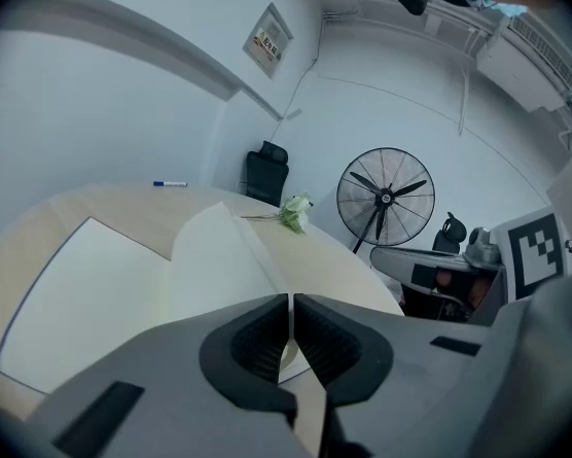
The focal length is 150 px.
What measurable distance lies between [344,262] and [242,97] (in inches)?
55.41

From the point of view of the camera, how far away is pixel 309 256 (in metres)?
0.46

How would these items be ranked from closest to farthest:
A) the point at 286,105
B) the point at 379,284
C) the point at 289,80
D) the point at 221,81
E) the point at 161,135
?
the point at 379,284
the point at 161,135
the point at 221,81
the point at 289,80
the point at 286,105

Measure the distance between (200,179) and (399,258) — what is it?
1.46 metres

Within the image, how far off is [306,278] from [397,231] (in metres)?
1.19

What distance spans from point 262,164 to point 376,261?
1.54 metres

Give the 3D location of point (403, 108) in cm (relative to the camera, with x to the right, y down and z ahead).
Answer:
(125.0, -125.8, 112.8)

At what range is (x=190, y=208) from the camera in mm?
459

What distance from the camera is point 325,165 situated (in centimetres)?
156.9

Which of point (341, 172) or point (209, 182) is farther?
point (341, 172)

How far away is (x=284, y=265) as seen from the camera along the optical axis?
37.2cm

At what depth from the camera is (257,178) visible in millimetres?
1489

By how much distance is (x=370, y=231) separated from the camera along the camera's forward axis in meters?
1.28

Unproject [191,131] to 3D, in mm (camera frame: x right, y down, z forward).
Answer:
(-694, -707, 915)

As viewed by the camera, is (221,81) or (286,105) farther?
(286,105)

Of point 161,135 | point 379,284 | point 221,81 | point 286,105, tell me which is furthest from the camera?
point 286,105

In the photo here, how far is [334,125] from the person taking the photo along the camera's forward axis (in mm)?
1434

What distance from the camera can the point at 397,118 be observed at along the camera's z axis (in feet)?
3.90

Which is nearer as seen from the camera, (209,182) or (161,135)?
(161,135)

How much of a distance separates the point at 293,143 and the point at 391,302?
1.75 metres

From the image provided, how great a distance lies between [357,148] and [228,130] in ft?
4.14

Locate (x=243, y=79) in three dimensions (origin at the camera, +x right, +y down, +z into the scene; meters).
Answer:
(-0.326, -1.110, 0.853)

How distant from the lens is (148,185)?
0.49m
